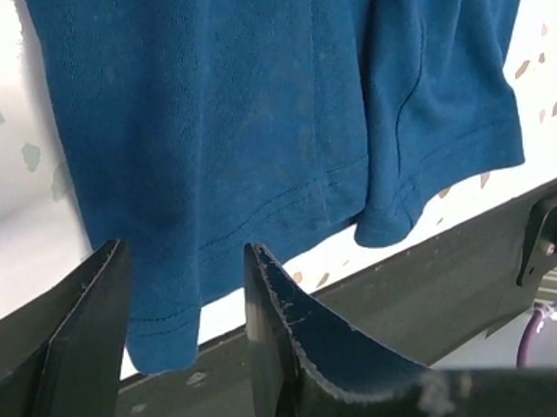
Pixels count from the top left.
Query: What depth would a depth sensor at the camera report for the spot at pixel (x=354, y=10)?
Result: 201 mm.
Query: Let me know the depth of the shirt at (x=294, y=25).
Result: 179 mm.
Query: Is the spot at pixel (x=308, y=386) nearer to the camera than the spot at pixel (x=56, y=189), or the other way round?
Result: The spot at pixel (x=308, y=386).
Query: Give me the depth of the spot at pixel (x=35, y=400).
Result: 65 mm.
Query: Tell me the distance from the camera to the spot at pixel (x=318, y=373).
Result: 68 mm.
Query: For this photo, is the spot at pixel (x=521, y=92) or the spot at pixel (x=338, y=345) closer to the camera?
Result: The spot at pixel (x=338, y=345).
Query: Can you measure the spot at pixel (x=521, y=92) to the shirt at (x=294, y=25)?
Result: 196 mm.
